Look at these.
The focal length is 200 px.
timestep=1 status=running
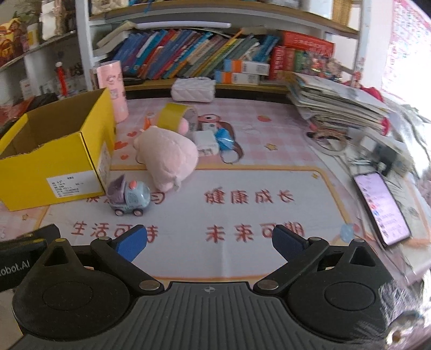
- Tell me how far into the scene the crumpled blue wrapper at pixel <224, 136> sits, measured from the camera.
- 376 mm
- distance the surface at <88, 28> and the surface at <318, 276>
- 788 mm
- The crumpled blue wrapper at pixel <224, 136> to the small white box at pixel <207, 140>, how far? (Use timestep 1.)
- 36 mm
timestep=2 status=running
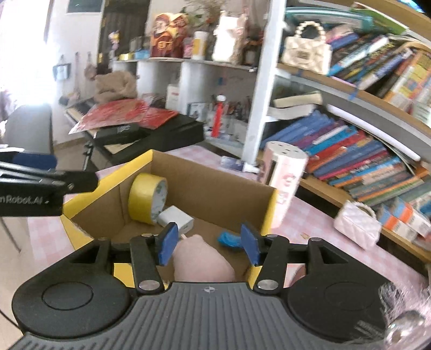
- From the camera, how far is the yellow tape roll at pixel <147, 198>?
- 319 mm
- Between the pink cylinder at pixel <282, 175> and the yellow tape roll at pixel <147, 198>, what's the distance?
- 233 mm
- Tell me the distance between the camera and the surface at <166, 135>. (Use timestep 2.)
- 654 mm
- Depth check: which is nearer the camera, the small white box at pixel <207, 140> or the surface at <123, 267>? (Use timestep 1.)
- the surface at <123, 267>
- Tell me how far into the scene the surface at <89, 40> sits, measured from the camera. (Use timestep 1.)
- 467 mm
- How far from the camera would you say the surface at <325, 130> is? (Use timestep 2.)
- 493 mm
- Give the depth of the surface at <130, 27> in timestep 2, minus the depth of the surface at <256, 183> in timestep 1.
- 983 mm
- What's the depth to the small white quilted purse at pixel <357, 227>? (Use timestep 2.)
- 353 mm
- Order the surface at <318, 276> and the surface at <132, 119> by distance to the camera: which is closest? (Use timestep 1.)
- the surface at <318, 276>
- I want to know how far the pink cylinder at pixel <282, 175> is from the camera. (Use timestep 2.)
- 331 mm
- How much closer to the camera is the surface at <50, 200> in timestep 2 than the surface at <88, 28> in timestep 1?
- 334 mm
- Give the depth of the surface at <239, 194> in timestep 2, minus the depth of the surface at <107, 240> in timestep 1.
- 234 mm
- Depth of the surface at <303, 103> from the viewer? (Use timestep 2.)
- 488 mm
